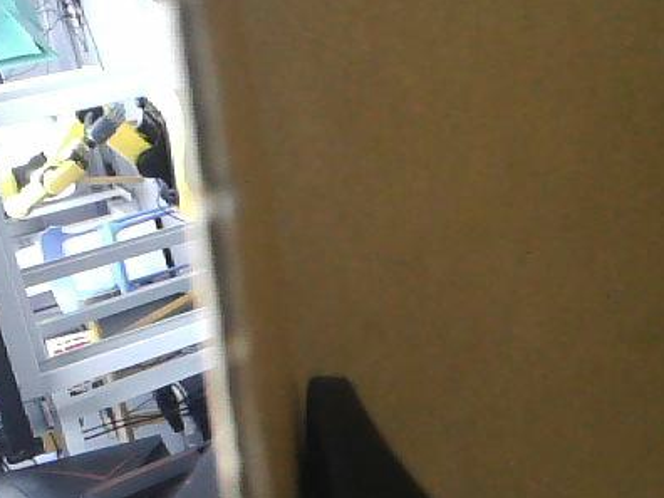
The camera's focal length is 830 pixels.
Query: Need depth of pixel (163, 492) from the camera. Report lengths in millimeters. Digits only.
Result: 1485
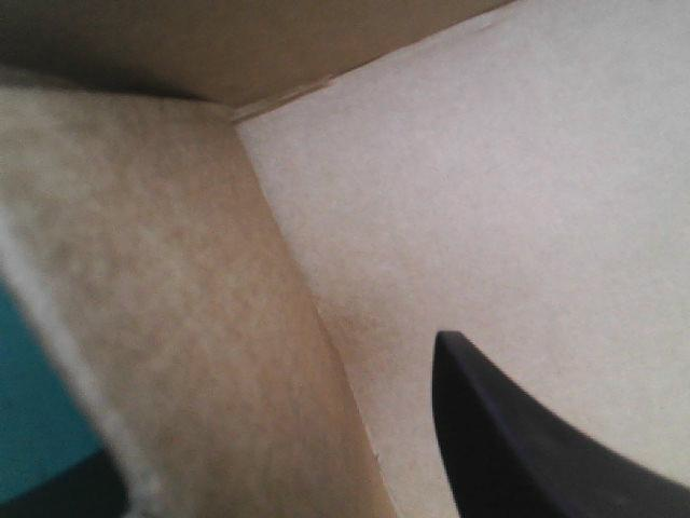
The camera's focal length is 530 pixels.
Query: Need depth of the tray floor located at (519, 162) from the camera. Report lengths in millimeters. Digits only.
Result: 149
